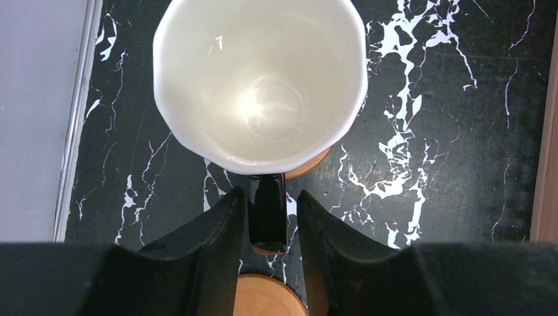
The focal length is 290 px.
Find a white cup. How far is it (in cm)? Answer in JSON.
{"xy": [260, 79], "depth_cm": 13.1}
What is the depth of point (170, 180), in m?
0.23
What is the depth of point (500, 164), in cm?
21.4
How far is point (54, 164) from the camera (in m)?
0.24
